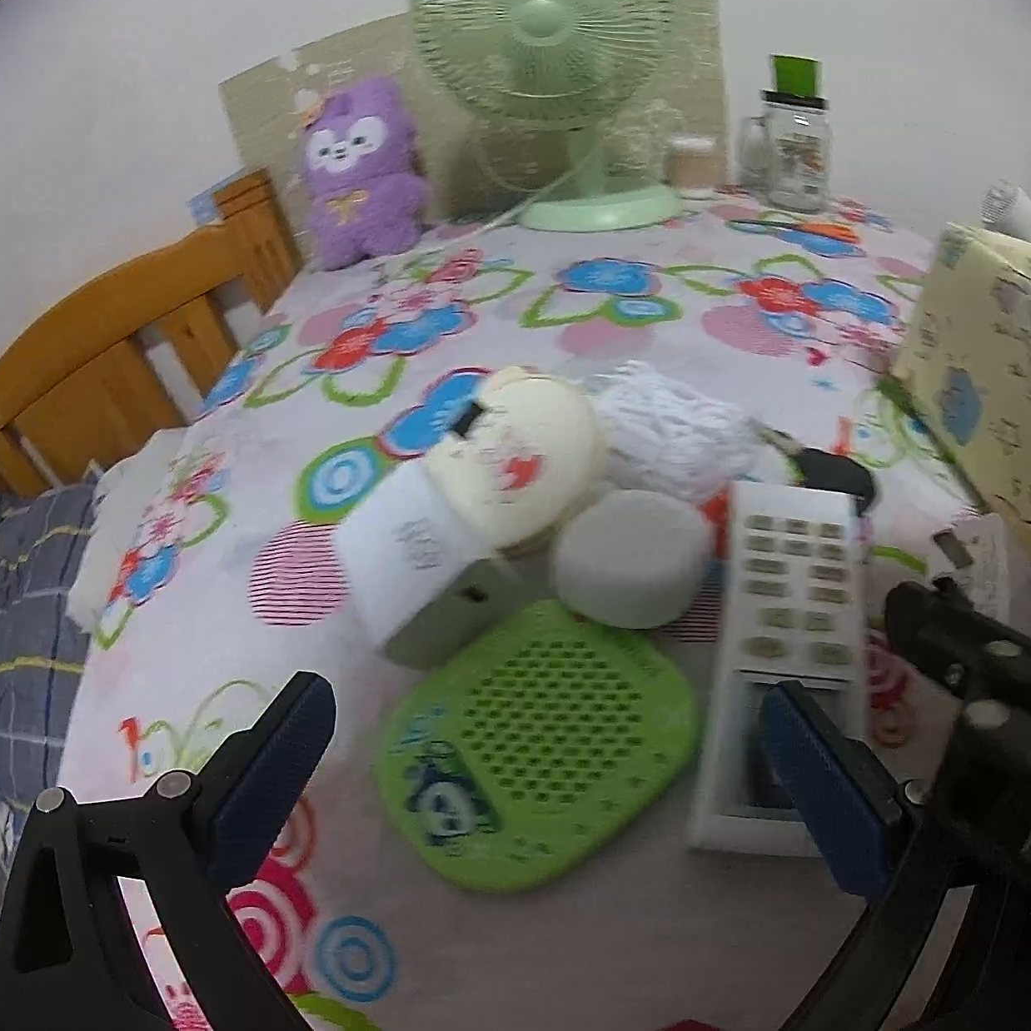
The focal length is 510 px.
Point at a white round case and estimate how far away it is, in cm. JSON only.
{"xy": [630, 557], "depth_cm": 15.7}
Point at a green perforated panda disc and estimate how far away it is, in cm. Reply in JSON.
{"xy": [539, 749], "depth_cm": 13.4}
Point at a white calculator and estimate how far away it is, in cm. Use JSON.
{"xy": [793, 607], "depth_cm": 13.2}
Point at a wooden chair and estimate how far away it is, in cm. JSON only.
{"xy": [122, 349], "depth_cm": 53.5}
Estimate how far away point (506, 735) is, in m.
0.138
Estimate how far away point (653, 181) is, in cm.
46.7
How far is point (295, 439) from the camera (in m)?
0.267
